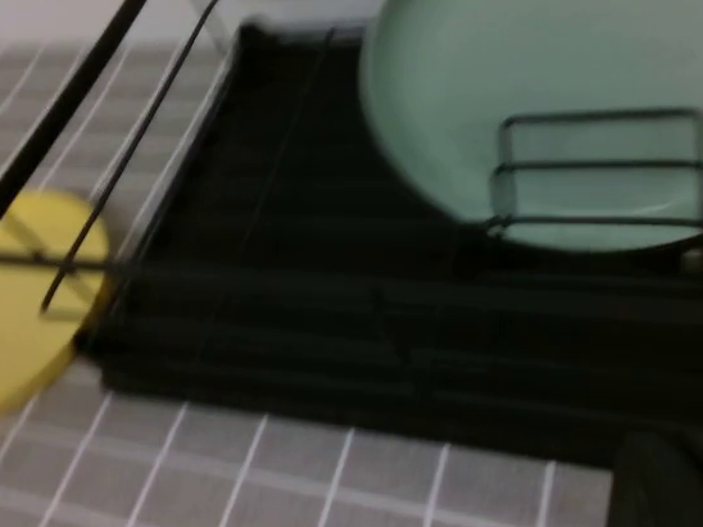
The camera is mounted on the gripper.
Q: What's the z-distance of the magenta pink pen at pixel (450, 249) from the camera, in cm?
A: can't see any magenta pink pen
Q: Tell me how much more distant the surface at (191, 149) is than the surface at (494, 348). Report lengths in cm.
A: 14.4 cm
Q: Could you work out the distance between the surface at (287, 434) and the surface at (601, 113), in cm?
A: 21.1 cm
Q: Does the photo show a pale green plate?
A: yes
